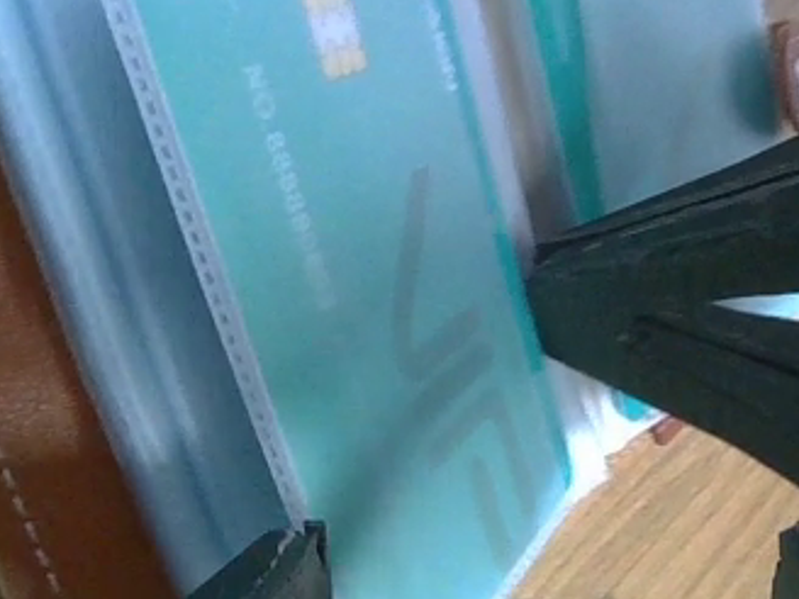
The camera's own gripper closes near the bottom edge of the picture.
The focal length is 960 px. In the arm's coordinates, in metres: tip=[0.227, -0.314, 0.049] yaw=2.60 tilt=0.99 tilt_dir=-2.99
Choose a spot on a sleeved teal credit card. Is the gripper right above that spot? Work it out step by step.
Sleeved teal credit card: at (305, 57)
Where the gripper would land: (392, 556)
Offset right in the image: about -0.014 m
Offset up in the image: about 0.056 m
Image right, in the arm's axes = (cos(yaw), sin(yaw)) = (cos(2.60), sin(2.60)) = (-0.857, 0.516)
Image up, in the arm's axes = (-sin(yaw), cos(yaw)) = (-0.516, -0.857)
Move = offset right * image right + offset up * image up = -0.014 * (-0.857, 0.516) + 0.056 * (-0.516, -0.857) = (-0.017, -0.055) m
New position = tip + move = (0.227, -0.314) + (-0.017, -0.055) = (0.210, -0.369) m
Distance to move = sqrt((-0.017)^2 + (-0.055)^2) = 0.058 m
Lined up (within 0.02 m)? 0.058 >= 0.02, so no
